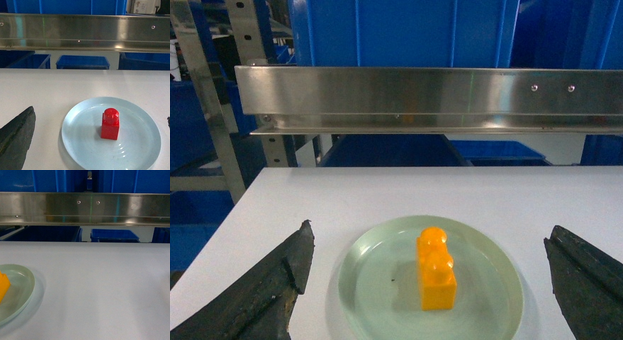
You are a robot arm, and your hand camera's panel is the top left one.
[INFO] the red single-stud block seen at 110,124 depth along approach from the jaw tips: 13.2 cm.
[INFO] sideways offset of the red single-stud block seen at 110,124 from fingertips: 3.0 cm to the right.
